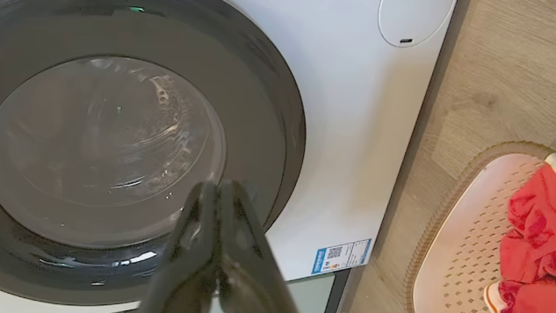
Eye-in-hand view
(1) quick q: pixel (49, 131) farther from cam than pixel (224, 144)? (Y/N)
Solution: N.
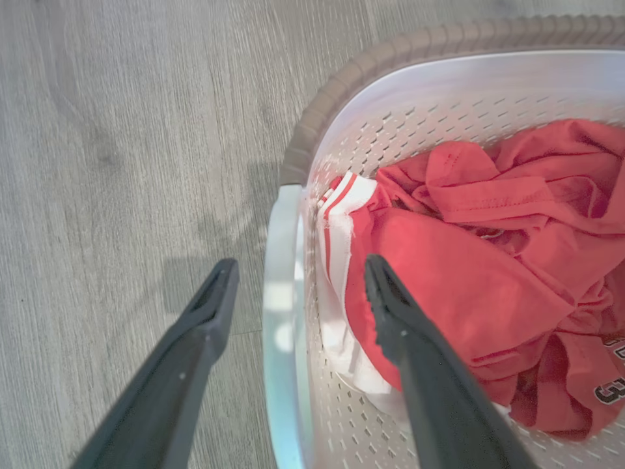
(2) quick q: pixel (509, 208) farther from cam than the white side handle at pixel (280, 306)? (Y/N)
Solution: Y.
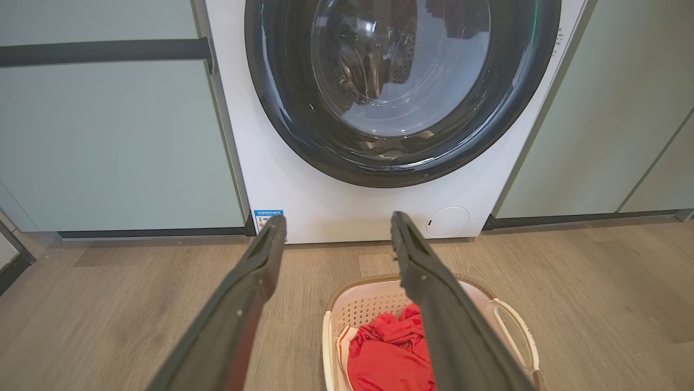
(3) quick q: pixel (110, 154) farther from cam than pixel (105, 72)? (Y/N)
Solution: Y.
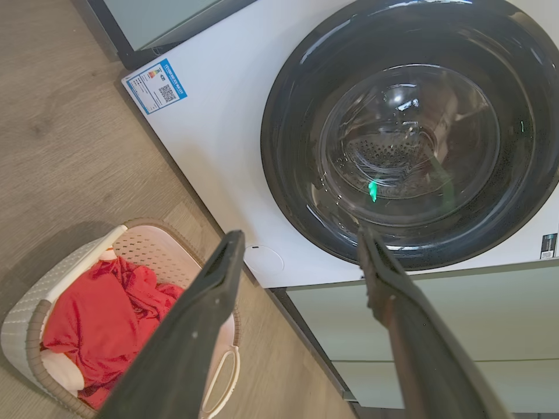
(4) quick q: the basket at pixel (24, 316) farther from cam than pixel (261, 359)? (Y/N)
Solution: N.
